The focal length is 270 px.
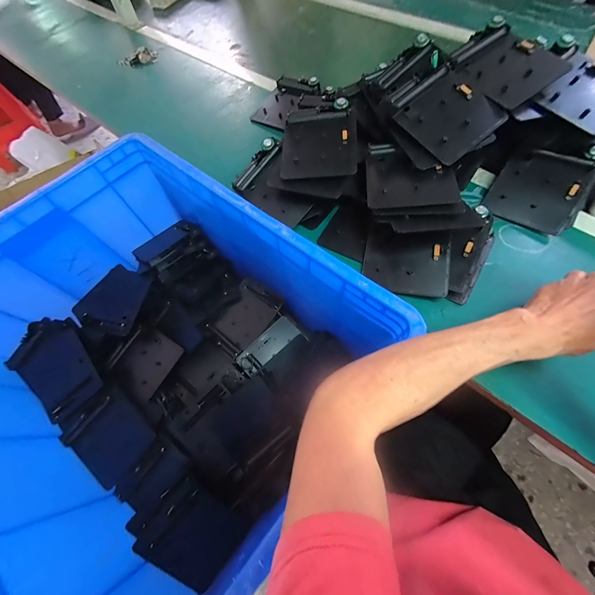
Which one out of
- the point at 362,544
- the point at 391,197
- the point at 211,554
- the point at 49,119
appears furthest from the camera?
the point at 49,119

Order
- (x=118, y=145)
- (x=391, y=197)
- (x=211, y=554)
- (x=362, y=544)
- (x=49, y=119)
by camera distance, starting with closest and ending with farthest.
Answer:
(x=362, y=544) < (x=391, y=197) < (x=211, y=554) < (x=118, y=145) < (x=49, y=119)

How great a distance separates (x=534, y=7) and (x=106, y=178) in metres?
1.14

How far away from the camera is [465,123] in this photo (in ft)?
1.16

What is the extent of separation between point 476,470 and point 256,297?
1.592ft

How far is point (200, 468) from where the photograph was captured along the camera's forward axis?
1.463ft

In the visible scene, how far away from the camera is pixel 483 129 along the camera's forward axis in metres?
0.35

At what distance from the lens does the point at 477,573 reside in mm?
279

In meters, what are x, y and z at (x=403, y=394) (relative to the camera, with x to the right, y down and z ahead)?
(0.084, 0.077, 0.212)

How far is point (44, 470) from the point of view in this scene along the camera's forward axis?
0.38 m

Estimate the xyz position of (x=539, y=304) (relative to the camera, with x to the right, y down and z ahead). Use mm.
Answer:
(249, 7, 274)

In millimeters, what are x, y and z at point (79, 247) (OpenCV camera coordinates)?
(-420, -96, 512)

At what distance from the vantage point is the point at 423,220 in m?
0.34

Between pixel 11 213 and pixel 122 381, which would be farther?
pixel 122 381

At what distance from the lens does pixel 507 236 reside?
39.9 cm

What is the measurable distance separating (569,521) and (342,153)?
127.5 centimetres

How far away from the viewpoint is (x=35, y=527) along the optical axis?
0.32 m

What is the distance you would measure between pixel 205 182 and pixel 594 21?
1.07 m

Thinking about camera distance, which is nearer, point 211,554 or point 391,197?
point 391,197

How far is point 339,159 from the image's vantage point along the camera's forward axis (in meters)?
0.39

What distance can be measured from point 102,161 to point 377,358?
55.1 centimetres

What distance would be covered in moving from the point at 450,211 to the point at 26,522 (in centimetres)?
63.1

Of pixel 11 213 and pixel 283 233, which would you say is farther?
pixel 11 213
